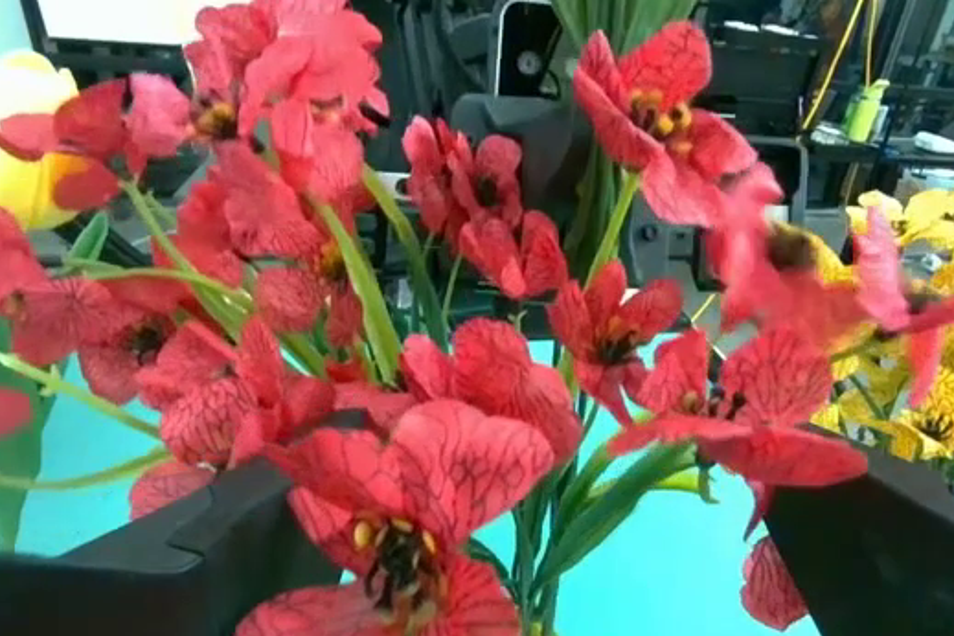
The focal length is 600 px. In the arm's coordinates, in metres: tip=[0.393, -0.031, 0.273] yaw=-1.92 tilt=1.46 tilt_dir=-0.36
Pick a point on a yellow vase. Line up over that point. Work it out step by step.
Yellow vase: pixel (15, 83)
Spot straight below the gripper: below the picture
Offset right in the picture ≈ -0.143 m
Offset up in the picture ≈ 0.075 m
Picture right, in the arm's axes = (cos(yaw), sin(yaw)) = (cos(-1.92), sin(-1.92)) = (-0.342, -0.940)
Picture up, in the arm's axes = (-sin(yaw), cos(yaw)) = (0.940, -0.342)
Move = offset right × picture right + offset up × picture up = -0.143 × (-0.342, -0.940) + 0.075 × (0.940, -0.342) = (0.119, 0.109) m
New position = tip + move = (0.393, -0.031) + (0.119, 0.109) = (0.512, 0.078) m
Distance to move = √(0.119² + 0.109²) = 0.161 m
Already lined up (within 0.02 m)? 0.161 ≥ 0.02, so no
